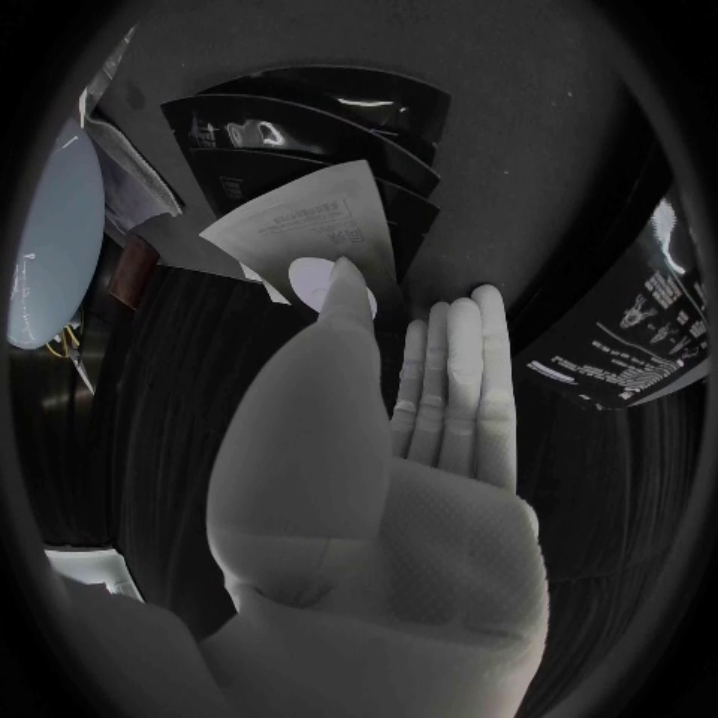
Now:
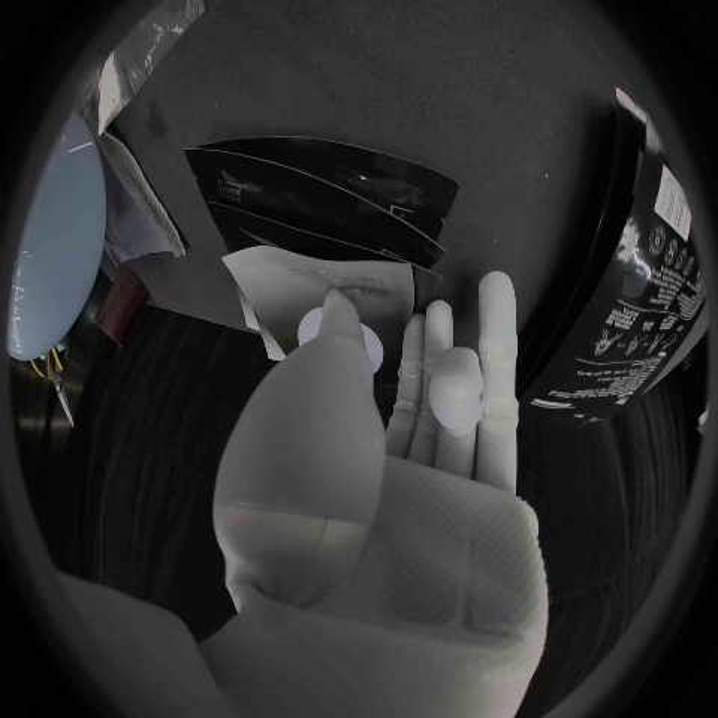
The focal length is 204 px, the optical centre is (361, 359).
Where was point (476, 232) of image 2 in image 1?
[481, 159]
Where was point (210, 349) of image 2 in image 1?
[225, 300]
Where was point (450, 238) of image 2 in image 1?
[449, 166]
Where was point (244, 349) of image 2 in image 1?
[258, 297]
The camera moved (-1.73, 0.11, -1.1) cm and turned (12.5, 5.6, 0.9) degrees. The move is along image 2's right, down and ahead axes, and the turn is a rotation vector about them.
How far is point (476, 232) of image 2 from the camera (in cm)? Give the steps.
Same point in image 1: (481, 159)
Lens distortion: too large to triangulate
Depth by eye ≈ 8.3 cm
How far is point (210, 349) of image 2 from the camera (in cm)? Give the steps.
Same point in image 1: (225, 300)
Lens distortion: too large to triangulate
Depth by eye ≈ 65.6 cm
